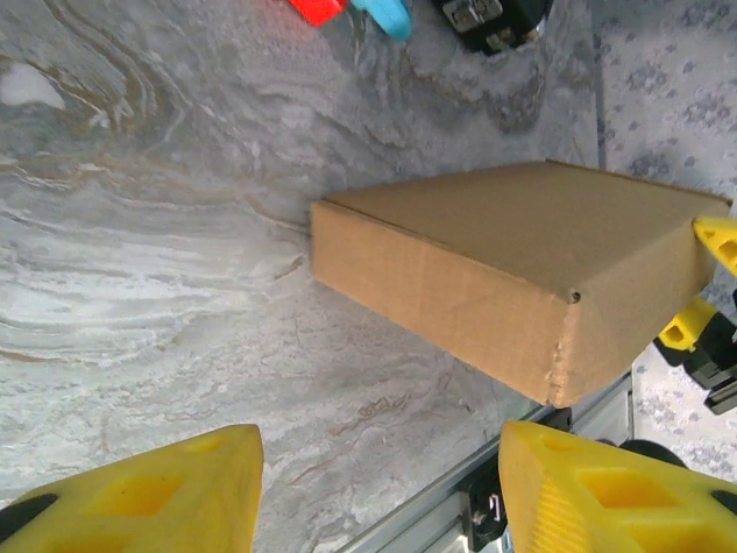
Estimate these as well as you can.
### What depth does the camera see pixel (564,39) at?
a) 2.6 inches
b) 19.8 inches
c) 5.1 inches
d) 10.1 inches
b

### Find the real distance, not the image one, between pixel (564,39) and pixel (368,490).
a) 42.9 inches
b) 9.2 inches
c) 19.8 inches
c

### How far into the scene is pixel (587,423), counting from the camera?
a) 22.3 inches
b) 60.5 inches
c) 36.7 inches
a

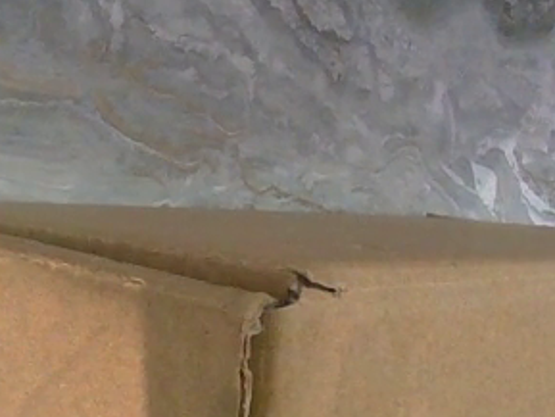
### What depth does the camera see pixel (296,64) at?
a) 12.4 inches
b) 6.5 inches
a

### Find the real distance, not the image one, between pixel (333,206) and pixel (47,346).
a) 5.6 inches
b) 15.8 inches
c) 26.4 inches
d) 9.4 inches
d

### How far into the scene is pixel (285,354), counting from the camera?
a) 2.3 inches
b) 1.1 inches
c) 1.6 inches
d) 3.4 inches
d

